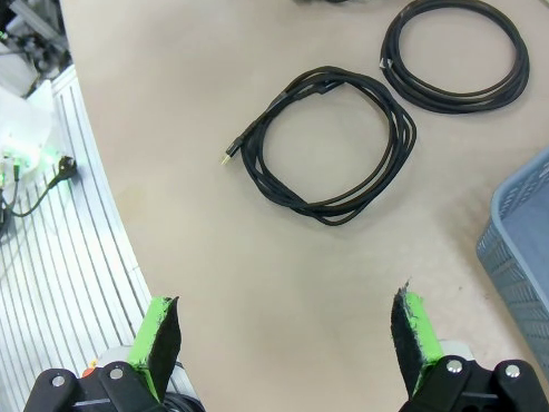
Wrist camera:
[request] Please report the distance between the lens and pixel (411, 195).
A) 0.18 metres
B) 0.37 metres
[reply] B)
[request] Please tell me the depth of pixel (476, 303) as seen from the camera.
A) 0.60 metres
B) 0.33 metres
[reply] B)
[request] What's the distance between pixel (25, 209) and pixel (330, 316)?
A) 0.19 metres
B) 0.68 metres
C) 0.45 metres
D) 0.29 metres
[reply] B)
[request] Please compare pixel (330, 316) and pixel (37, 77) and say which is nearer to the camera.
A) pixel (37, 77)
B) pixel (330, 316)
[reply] B)
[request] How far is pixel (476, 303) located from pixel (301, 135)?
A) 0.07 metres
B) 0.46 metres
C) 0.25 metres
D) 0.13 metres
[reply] C)
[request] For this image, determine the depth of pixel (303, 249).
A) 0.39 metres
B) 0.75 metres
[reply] A)
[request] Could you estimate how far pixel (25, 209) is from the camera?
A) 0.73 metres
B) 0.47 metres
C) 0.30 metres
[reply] A)
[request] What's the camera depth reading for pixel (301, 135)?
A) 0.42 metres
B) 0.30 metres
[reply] A)
